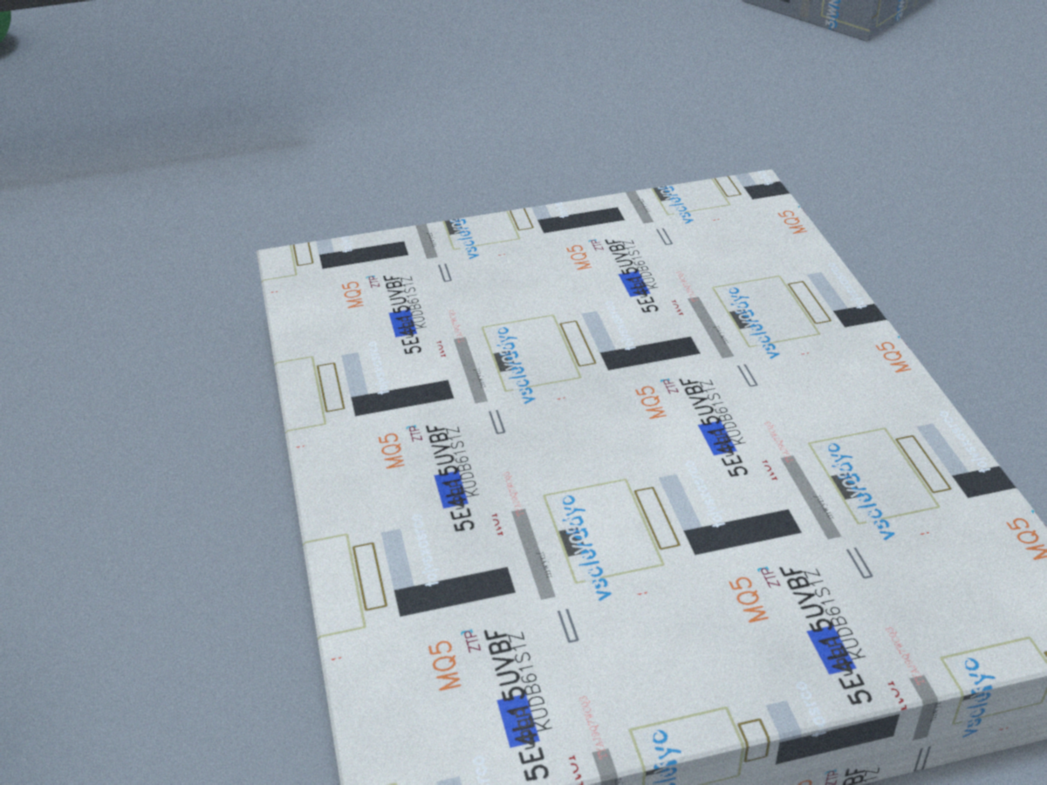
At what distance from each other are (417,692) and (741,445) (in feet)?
0.379

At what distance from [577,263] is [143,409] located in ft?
0.486

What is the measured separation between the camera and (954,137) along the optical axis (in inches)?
20.77

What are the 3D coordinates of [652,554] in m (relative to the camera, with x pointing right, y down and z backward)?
(0.032, 0.041, -0.319)

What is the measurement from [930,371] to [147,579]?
0.827ft

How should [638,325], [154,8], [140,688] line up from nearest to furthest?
1. [140,688]
2. [638,325]
3. [154,8]

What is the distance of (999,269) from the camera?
0.456 metres

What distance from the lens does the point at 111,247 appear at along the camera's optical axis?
0.482 meters

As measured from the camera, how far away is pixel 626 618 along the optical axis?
0.304 m

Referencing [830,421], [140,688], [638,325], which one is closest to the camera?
[140,688]

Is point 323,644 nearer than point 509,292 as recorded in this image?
Yes

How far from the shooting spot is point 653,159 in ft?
1.708

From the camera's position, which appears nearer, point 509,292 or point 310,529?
point 310,529

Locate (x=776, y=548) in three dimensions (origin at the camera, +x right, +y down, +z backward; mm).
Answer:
(64, 39, -320)

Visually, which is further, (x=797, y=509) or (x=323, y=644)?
(x=797, y=509)

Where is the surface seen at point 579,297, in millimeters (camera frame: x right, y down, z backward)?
(18, -30, -401)

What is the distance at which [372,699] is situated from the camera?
288 millimetres

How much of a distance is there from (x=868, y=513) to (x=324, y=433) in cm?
14.9

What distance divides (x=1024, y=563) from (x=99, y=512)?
257mm

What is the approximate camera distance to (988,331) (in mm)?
430

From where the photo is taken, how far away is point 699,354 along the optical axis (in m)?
0.379

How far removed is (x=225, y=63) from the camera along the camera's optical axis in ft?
1.956

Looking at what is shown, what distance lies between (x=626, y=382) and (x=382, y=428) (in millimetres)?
72
